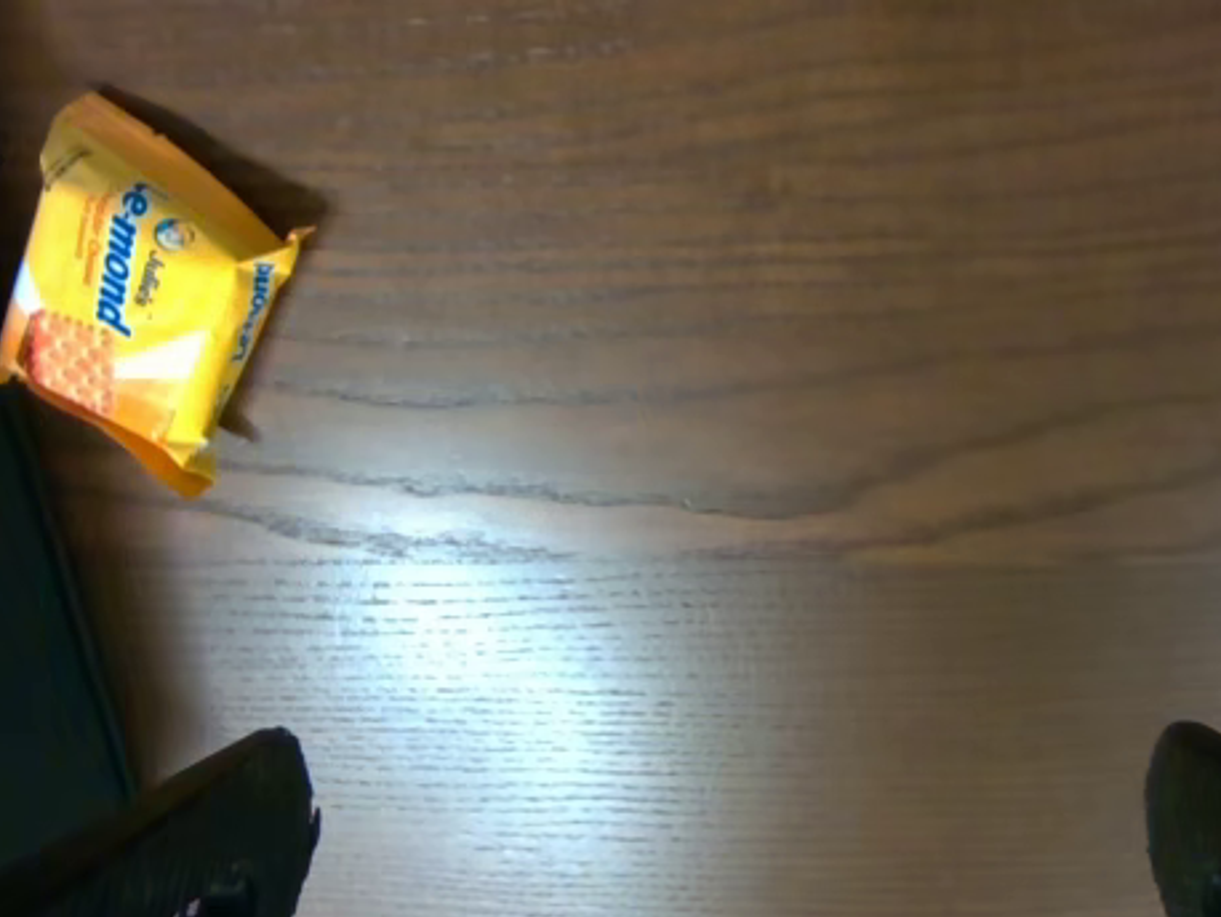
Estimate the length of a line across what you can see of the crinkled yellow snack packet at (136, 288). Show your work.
True size ≈ 7.0 cm
Edge pixels: (87, 420), (186, 158)
Apparent size = √((186 − 87)² + (420 − 158)²) = 280 px
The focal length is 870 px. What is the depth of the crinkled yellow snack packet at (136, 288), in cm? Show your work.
Distance from the camera = focal length × true size ÷ apparent size = 870 × 7.0 ÷ 280 = 21.8 cm
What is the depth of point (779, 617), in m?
0.255
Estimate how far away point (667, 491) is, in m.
0.243
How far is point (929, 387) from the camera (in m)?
0.229
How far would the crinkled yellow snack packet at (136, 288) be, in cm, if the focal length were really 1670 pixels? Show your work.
Distance from the camera = focal length × true size ÷ apparent size = 1670 × 7.0 ÷ 280 = 41.8 cm
